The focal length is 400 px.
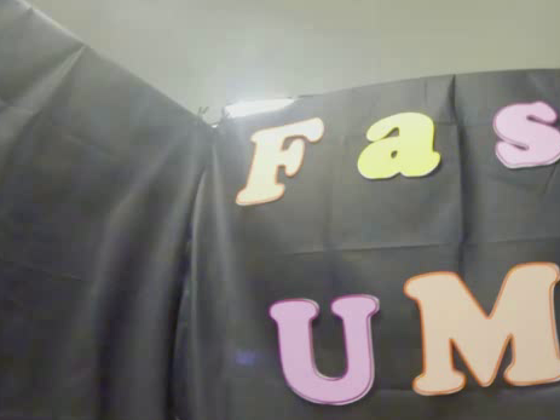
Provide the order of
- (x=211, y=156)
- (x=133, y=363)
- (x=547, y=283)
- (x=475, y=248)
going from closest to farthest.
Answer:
(x=547, y=283), (x=475, y=248), (x=133, y=363), (x=211, y=156)

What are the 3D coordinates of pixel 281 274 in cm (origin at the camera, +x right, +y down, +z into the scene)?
(0.1, 20.3, 111.8)

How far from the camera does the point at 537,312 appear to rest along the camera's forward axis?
713 mm

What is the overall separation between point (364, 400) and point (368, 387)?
0.037 m

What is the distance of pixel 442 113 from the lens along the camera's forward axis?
3.610ft

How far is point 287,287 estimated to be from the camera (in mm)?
1090

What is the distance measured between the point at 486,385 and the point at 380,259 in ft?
1.465

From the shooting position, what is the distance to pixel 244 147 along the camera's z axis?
4.731 ft

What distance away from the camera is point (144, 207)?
3.976ft

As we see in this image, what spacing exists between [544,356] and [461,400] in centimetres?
22.8

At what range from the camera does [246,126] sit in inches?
59.11

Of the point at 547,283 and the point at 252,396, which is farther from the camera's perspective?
the point at 252,396

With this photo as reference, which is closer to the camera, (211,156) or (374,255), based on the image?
(374,255)

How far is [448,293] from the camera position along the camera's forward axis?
0.846 metres

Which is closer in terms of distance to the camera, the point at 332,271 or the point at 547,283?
the point at 547,283

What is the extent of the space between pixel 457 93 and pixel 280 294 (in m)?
0.875

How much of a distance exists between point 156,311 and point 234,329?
248 mm

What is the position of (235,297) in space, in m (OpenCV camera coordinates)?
(-0.142, 0.283, 1.164)

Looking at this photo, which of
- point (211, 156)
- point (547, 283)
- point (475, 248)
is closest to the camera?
point (547, 283)

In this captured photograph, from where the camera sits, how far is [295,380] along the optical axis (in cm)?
95.7

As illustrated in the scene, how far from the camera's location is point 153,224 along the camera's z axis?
4.003 feet

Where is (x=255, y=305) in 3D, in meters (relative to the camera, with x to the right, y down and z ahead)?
(-0.078, 0.304, 1.120)

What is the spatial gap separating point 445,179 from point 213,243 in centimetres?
74.3
